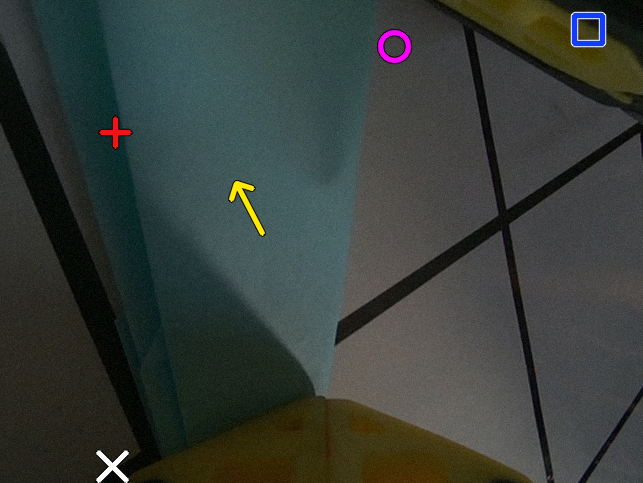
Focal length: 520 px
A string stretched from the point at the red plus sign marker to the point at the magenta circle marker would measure 2.4 inches.
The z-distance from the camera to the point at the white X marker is 2.9 inches.
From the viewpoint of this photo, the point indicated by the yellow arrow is 3.2 inches away.
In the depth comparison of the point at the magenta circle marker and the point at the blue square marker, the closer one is the point at the blue square marker.
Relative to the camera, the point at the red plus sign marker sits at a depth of 2.8 inches.
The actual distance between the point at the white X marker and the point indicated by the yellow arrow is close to 1.8 inches.
